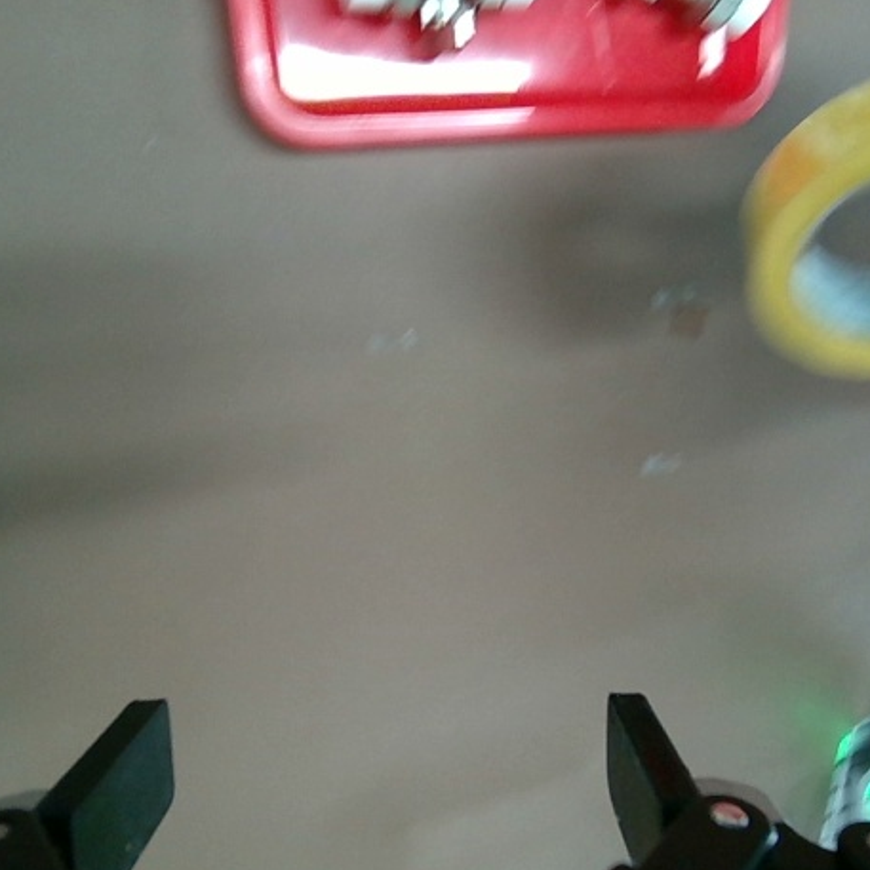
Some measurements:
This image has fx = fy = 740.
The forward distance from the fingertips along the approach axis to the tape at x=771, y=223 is 18.2 cm.
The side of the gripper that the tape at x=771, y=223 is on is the right.
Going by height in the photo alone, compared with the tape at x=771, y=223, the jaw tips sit lower.
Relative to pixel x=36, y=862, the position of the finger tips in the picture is higher.
